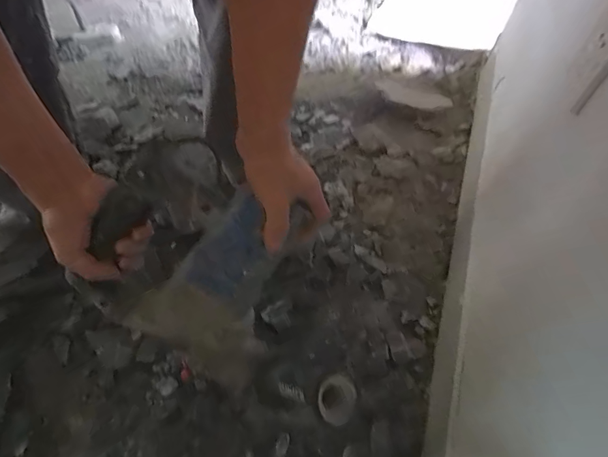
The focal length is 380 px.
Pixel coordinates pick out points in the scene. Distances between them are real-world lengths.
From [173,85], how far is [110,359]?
68.8 cm

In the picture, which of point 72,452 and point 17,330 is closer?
point 72,452

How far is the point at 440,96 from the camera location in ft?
3.151

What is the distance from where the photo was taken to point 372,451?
1.670 feet

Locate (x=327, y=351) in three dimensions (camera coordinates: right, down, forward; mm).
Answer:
(36, 193, 594)

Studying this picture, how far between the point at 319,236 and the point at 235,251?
1.061 ft

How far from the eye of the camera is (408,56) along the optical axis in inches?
41.97

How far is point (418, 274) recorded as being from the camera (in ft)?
2.214

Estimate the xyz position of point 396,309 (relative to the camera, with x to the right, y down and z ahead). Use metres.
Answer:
(0.158, 0.138, 0.642)

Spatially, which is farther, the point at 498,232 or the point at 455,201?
the point at 455,201

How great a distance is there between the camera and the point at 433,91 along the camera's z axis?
38.26 inches

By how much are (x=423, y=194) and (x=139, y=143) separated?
61.8cm

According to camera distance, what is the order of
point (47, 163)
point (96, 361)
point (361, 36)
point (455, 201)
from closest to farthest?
point (47, 163), point (96, 361), point (455, 201), point (361, 36)

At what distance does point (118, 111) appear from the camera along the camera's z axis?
867 mm

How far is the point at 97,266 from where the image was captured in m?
0.403

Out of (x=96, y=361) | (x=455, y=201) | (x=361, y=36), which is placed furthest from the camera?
(x=361, y=36)

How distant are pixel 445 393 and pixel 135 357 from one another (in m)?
0.465

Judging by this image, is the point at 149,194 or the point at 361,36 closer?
the point at 149,194

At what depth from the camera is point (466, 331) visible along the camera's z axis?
509 mm

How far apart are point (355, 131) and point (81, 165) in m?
0.610

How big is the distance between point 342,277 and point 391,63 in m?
0.683

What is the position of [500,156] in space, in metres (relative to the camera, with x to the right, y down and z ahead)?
(0.310, -0.114, 0.597)

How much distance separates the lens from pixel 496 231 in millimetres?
552
